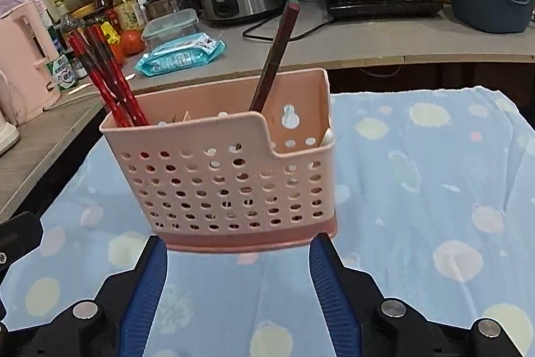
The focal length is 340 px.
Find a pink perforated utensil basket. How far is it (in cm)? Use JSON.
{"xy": [230, 174], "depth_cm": 26.8}
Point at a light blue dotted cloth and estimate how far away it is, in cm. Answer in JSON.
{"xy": [429, 256], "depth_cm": 25.9}
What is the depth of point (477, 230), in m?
0.26
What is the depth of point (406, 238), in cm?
28.1
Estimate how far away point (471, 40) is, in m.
0.53
